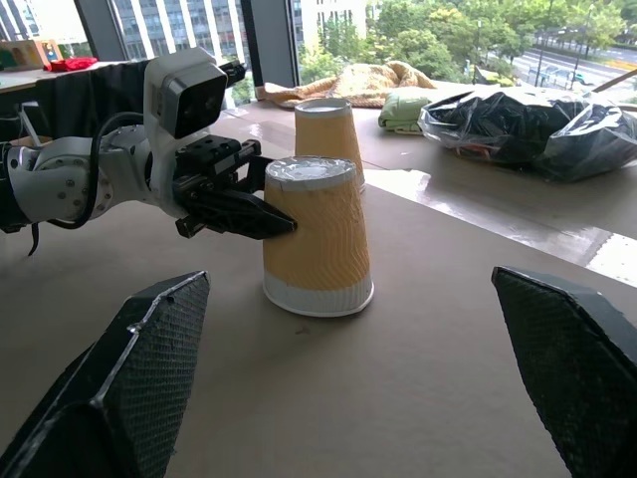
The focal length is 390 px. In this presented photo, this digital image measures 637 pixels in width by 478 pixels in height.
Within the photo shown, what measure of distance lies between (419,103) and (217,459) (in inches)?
19.22

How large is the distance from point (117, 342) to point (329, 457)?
0.454 feet

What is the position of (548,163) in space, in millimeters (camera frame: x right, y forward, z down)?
(224, 374, -72)

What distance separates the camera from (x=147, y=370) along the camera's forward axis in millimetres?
69

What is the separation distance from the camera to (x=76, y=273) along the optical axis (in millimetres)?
319

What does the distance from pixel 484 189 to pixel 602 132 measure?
10.4cm

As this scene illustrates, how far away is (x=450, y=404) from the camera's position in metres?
0.189

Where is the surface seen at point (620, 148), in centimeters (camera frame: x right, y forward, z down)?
(27.6, 35.2, -8.2)

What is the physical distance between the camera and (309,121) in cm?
36.0

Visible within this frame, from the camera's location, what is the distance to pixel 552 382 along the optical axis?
76 millimetres

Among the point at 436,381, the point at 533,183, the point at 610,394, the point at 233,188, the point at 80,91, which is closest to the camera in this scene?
the point at 610,394

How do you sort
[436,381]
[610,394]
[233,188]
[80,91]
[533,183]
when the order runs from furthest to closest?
[80,91] → [533,183] → [233,188] → [436,381] → [610,394]

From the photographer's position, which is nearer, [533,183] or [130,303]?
[130,303]

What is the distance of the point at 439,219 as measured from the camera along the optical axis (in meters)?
0.340

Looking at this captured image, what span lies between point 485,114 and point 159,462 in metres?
0.426

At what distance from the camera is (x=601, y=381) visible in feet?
0.208

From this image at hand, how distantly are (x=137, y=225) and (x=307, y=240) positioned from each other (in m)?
0.218

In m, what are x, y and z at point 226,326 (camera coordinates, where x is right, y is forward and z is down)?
(-0.055, 0.252, 0.055)

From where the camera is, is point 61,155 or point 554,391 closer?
point 554,391

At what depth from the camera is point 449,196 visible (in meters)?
0.377

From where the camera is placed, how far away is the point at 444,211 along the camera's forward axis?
352mm

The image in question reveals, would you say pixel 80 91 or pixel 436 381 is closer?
pixel 436 381

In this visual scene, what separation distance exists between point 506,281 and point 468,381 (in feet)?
0.409
